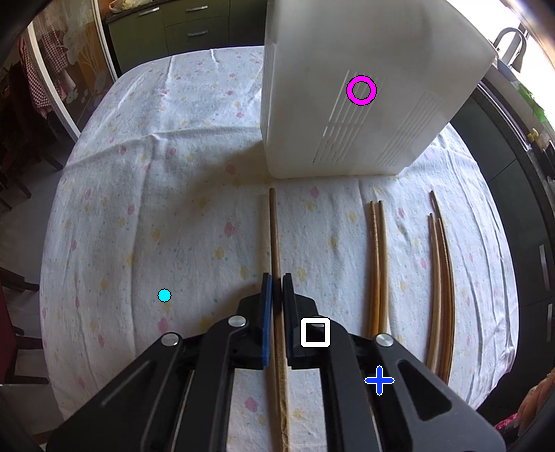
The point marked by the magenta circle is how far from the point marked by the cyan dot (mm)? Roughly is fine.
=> 166
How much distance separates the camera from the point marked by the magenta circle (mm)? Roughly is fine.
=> 87
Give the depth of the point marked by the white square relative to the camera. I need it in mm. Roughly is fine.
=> 72
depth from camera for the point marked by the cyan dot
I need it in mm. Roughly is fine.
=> 120
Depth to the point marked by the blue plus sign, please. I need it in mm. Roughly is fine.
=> 49
